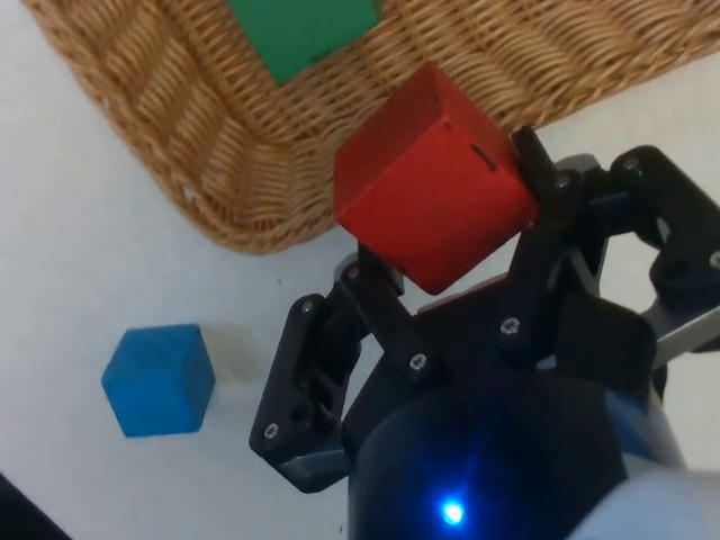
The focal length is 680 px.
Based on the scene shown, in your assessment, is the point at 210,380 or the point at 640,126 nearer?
the point at 640,126

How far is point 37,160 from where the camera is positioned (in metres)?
0.386

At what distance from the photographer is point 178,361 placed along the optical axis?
41.9 centimetres

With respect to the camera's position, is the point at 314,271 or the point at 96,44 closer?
the point at 96,44

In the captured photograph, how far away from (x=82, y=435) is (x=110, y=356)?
8.7cm

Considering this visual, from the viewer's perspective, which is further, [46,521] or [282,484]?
[46,521]

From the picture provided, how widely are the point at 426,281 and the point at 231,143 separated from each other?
0.560ft

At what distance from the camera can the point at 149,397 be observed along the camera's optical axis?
0.418 metres

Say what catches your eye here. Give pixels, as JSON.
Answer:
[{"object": "red block", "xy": [433, 181]}]

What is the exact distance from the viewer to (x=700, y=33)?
275mm

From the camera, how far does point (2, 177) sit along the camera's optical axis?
393 mm

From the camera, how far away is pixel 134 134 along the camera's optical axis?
30.4cm

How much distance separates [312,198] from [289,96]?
57 mm

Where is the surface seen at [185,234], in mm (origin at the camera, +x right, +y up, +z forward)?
(-106, 29, 409)

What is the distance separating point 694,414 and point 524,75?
0.985 ft

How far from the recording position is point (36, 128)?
0.375 metres

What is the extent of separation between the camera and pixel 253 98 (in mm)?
344

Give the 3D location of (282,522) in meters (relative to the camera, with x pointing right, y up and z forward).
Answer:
(-0.065, -0.197, 0.563)
